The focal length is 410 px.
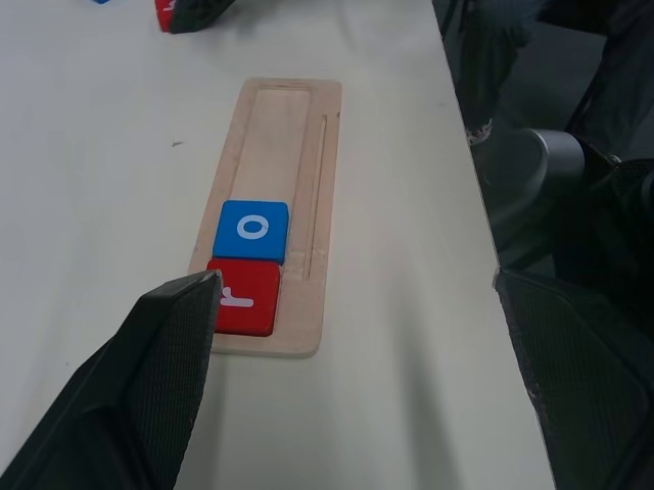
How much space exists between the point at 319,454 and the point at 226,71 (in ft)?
0.735

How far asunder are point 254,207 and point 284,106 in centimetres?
8.0

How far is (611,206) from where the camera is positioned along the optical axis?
1.001ft

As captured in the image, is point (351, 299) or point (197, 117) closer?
point (351, 299)

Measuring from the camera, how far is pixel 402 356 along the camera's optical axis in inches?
6.22

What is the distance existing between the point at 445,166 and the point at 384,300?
3.39 inches

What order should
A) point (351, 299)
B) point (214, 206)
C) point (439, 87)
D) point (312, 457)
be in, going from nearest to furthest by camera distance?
point (312, 457)
point (351, 299)
point (214, 206)
point (439, 87)

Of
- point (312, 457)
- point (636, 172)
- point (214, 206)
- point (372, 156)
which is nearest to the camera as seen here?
point (312, 457)

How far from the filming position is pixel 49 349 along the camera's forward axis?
6.22 inches

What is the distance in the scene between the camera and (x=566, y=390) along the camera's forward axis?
74 mm

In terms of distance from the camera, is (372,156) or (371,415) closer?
(371,415)

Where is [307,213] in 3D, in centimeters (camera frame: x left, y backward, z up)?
(0.9, -18.9, 1.5)

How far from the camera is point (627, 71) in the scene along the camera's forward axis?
93.1cm

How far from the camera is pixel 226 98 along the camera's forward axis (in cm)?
23.9

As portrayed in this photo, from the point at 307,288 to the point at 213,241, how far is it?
4.8cm

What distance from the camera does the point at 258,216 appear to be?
18.2 cm

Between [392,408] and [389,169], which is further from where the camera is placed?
[389,169]

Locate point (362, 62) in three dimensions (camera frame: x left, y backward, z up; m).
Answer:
(-0.023, -0.260, 0.119)

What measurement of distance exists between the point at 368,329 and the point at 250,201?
7.8 cm

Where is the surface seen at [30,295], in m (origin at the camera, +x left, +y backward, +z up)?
(0.126, -0.170, -0.021)

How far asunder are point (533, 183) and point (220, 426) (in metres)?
0.352

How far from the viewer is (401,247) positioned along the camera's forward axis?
0.185 m

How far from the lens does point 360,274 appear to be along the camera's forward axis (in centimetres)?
17.7
